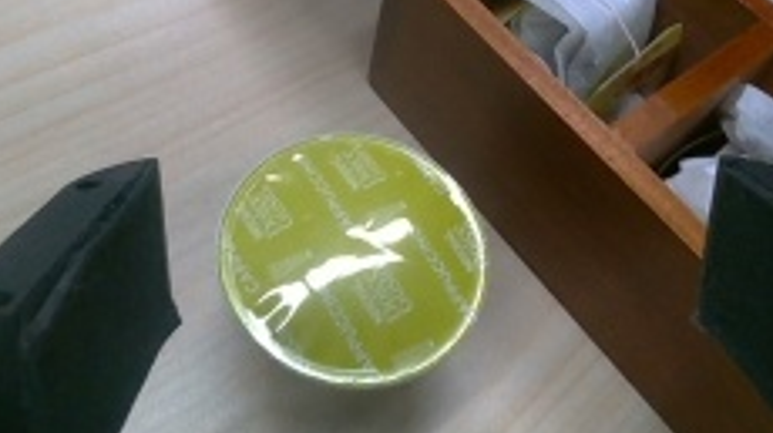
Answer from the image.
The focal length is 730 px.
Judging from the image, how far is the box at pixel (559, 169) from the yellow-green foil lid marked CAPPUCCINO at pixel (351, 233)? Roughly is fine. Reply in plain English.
roughly 0.05m
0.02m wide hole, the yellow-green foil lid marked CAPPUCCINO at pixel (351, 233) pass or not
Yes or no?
No
